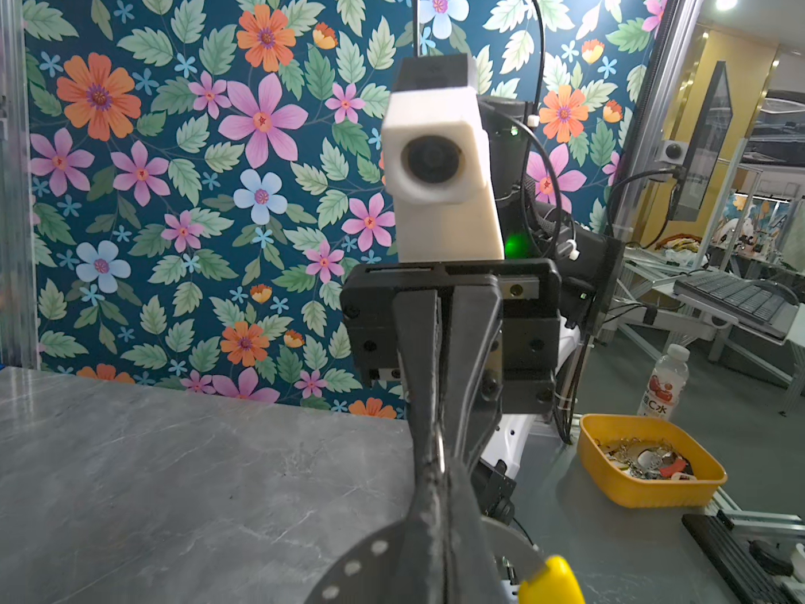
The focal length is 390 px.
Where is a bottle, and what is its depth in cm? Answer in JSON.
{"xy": [669, 372], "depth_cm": 84.0}
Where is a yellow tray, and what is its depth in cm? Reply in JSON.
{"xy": [631, 492], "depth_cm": 63.5}
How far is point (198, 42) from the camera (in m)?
0.61
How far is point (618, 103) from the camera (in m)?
0.69
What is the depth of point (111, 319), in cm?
70.5
